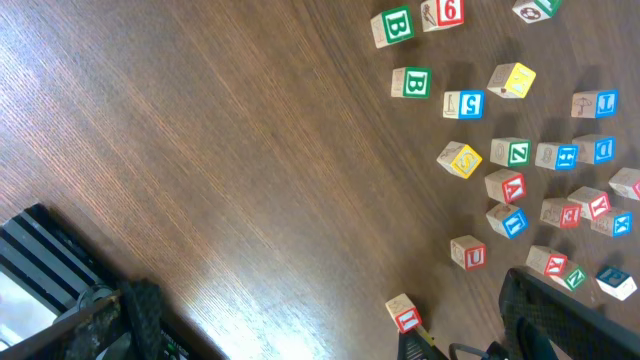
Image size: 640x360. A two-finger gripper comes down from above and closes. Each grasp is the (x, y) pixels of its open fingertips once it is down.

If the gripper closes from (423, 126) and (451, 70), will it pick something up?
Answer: No

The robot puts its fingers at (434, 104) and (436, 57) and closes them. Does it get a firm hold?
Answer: No

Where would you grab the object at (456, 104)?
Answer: [[443, 130], [471, 76]]

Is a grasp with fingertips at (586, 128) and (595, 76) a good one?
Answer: Yes

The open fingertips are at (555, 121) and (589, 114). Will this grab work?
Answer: No

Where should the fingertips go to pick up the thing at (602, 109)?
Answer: [[585, 123], [588, 82]]

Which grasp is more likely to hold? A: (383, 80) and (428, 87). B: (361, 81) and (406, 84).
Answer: A

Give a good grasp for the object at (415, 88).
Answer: [[395, 112], [416, 52]]

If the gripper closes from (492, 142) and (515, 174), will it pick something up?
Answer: No

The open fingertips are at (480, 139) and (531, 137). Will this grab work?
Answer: Yes

